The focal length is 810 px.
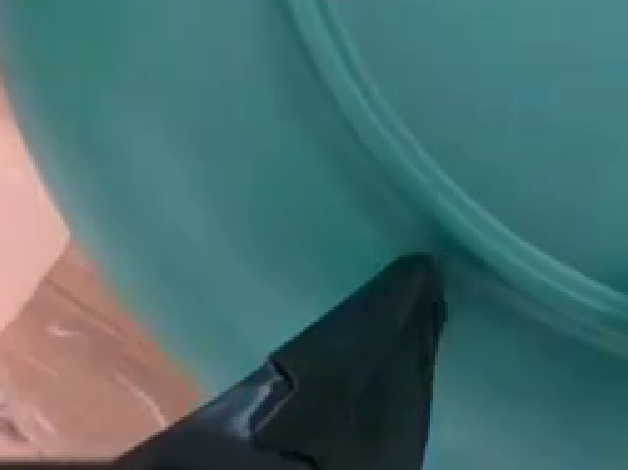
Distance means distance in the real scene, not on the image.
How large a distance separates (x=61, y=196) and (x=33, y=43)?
0.022 meters

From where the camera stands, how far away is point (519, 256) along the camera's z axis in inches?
4.60

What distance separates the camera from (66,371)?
150 mm

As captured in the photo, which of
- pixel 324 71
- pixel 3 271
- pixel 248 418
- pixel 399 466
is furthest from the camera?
pixel 3 271

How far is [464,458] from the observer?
0.404ft

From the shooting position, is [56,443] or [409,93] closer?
[409,93]

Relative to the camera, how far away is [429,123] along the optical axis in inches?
4.66

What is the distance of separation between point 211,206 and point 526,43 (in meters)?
0.052

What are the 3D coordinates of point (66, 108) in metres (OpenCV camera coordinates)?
(-0.034, -0.018, 0.123)

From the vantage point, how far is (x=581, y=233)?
0.118 m

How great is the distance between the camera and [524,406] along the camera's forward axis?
4.71 inches

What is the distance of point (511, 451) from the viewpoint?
4.79 inches

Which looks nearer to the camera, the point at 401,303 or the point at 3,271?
the point at 401,303

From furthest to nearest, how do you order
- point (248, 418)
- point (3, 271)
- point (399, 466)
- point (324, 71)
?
1. point (3, 271)
2. point (324, 71)
3. point (399, 466)
4. point (248, 418)

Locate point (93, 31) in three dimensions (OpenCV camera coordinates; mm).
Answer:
(-30, -29, 120)

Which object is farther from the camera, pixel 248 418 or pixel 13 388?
pixel 13 388

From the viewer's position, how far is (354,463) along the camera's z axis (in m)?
0.073

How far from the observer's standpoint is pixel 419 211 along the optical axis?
11.8cm

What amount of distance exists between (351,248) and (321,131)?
18 millimetres

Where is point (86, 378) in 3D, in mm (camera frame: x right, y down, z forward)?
(-37, 24, 150)

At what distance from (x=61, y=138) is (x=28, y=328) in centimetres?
4.1

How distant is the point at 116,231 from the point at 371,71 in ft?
0.143

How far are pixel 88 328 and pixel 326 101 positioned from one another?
6.1cm
